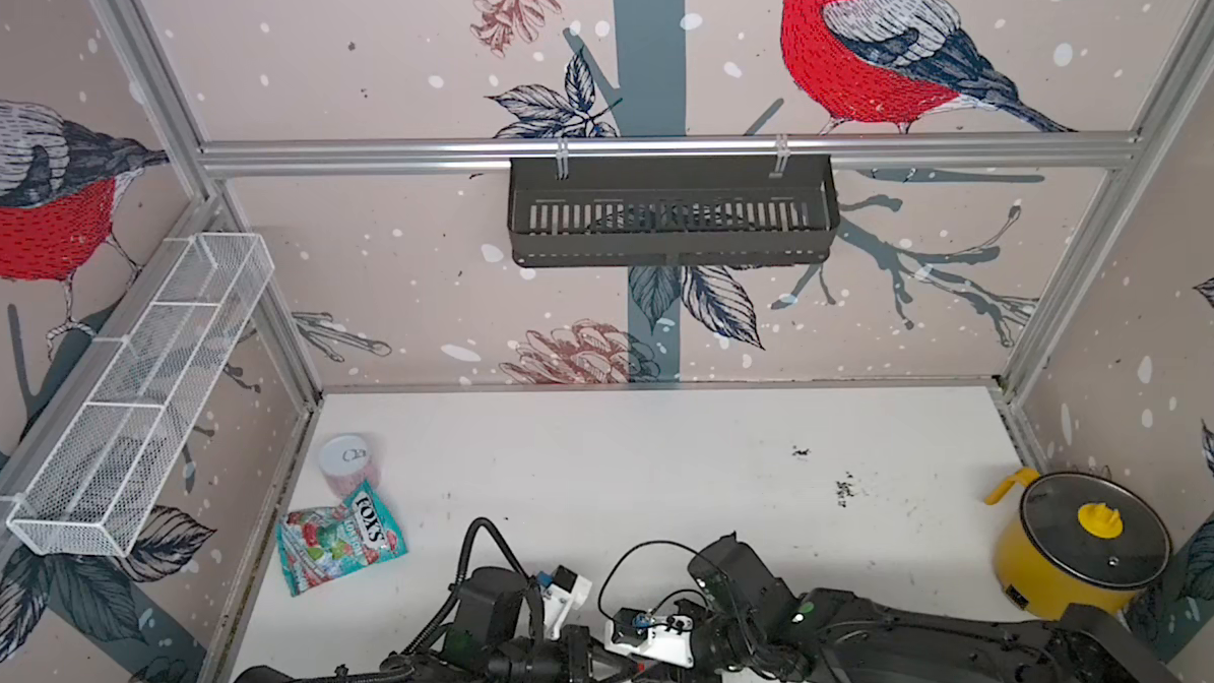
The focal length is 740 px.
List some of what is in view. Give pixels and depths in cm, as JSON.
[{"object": "pink can", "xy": [345, 461], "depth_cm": 107.1}, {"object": "green candy packet", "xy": [315, 545], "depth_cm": 99.4}]
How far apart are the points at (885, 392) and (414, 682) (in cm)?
93.6
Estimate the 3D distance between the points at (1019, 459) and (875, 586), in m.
0.360
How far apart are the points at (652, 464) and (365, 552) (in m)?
0.432
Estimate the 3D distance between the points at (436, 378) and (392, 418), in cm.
10.6
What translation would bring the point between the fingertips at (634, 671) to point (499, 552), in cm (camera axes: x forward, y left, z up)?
0.0, 15.4, 13.5
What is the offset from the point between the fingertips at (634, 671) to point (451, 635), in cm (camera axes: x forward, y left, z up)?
-11.2, 18.2, 6.9
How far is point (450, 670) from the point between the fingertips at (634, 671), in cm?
23.5
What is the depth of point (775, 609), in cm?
69.9
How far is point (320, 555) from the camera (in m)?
0.988
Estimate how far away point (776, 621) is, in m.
0.697
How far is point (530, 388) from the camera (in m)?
1.270
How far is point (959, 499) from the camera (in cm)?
108.4
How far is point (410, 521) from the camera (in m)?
1.062
